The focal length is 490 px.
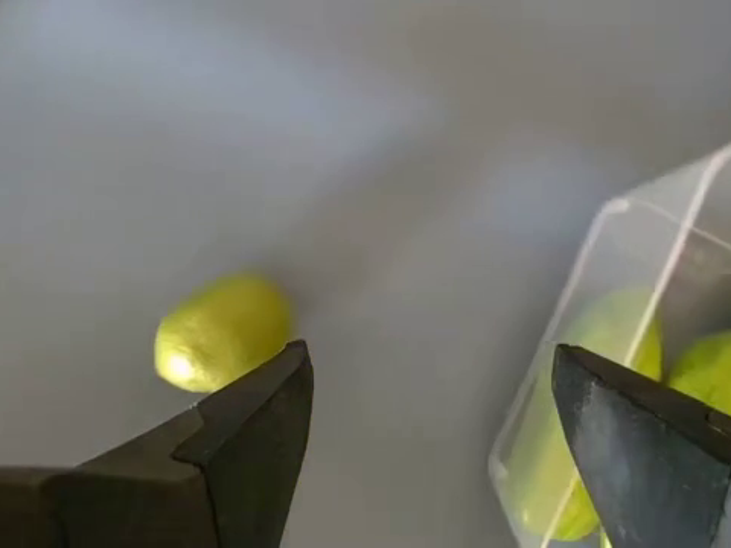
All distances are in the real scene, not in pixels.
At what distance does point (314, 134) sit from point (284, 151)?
0.02 meters

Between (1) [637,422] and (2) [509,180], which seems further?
(2) [509,180]

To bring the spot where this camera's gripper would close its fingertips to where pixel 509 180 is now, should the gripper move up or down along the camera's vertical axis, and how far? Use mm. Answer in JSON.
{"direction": "up", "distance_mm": 68}

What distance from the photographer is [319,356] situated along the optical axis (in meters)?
0.24

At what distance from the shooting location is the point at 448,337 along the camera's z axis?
0.25m

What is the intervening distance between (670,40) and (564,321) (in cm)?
16.6

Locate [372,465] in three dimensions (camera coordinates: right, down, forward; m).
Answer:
(0.004, 0.095, 0.244)

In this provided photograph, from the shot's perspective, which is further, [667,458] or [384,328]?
[384,328]

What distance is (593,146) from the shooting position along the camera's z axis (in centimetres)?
25.5

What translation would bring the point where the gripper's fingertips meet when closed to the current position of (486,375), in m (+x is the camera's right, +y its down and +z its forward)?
(0.046, 0.032, 0.141)

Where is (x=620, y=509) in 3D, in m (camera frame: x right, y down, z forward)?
(0.042, 0.039, 0.078)

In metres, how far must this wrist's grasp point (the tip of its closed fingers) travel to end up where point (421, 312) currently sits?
0.14

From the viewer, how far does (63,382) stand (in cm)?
23.1

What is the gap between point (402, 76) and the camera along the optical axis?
24.6 cm

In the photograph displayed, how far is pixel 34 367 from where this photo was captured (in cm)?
23.0

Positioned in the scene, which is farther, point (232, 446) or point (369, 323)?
point (369, 323)

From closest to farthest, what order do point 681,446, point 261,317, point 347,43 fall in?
point 681,446
point 261,317
point 347,43

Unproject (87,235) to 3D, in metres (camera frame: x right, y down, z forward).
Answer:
(-0.127, -0.018, 0.233)

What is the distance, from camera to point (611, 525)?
8.1cm

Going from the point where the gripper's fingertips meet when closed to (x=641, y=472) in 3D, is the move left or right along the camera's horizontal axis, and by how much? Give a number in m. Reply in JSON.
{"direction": "right", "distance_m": 0.026}

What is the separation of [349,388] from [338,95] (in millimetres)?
144

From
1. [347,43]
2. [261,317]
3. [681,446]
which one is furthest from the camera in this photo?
[347,43]

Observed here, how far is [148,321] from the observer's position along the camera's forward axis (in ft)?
0.77

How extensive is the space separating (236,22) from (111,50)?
59mm

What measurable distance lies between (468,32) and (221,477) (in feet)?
0.82

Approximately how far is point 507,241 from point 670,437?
193 mm

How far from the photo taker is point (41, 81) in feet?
0.76
